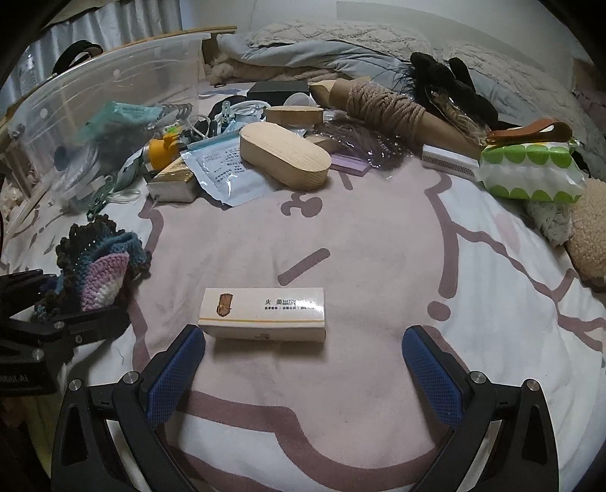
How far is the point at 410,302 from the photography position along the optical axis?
0.12 m

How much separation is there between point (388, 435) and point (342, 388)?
0.03m

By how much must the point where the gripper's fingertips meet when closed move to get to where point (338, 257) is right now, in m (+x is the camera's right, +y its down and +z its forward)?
(0.018, -0.038, 0.006)

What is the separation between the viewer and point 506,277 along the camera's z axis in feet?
0.37

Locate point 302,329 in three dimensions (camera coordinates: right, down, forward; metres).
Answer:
(-0.001, 0.027, 0.091)

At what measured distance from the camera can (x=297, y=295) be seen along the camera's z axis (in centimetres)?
9.7

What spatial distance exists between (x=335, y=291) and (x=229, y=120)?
0.786 feet

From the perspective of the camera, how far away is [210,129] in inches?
8.79

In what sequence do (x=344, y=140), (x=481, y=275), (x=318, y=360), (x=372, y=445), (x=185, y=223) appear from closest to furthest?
(x=372, y=445), (x=318, y=360), (x=481, y=275), (x=185, y=223), (x=344, y=140)

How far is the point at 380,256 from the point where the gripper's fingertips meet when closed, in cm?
5.9

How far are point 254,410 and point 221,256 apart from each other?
9.0cm

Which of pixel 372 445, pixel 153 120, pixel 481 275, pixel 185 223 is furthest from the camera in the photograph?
pixel 153 120

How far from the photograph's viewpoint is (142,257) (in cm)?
12.6

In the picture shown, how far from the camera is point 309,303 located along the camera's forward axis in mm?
95

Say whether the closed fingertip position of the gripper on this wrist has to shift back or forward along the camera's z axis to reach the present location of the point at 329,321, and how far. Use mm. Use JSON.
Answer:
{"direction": "back", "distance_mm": 20}

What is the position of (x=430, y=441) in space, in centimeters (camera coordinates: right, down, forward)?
(5.3, 7.7, 6.6)

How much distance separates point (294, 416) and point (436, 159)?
9.91 inches

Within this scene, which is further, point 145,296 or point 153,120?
point 153,120

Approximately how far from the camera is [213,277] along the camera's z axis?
0.13 m

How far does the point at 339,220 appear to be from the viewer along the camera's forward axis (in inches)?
6.17

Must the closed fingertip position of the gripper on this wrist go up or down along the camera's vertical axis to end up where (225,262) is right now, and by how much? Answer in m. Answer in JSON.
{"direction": "up", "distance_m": 0.035}

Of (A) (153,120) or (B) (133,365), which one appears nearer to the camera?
(B) (133,365)

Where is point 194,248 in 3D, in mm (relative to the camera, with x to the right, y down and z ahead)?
(-74, -8, 144)

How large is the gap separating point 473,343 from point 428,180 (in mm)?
156

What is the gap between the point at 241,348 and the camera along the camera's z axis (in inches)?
3.87

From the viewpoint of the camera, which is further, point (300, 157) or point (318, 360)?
point (300, 157)

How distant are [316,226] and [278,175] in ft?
0.21
